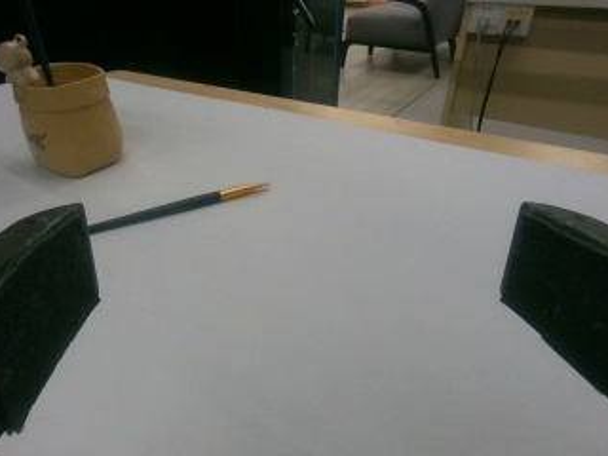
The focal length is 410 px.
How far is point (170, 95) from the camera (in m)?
0.540
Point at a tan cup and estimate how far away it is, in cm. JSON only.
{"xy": [69, 120], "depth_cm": 32.4}
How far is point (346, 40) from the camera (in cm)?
336.6
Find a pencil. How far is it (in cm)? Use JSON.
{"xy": [204, 200], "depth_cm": 30.5}
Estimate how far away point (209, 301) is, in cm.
22.5
